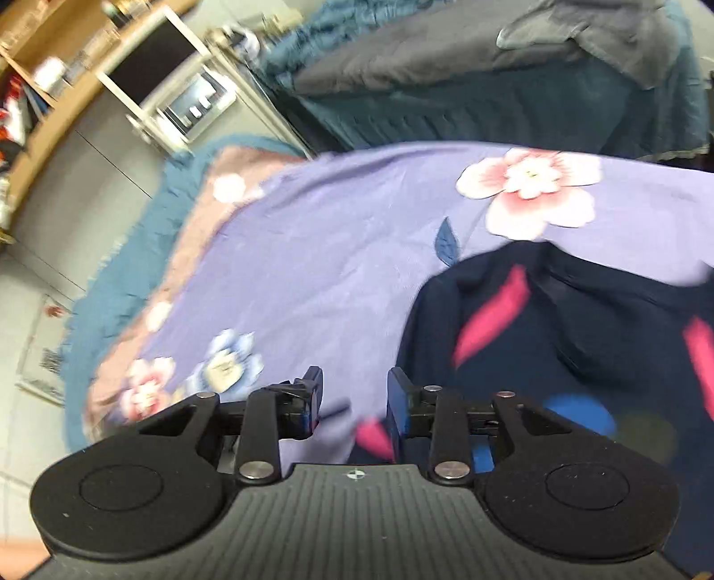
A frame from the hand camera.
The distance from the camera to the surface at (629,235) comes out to 0.21 m.
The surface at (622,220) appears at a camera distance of 0.22 m.
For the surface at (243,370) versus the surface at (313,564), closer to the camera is the surface at (313,564).
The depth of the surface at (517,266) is 0.25 m.
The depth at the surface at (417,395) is 0.10 m.
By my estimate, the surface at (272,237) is 0.46 m from the camera.
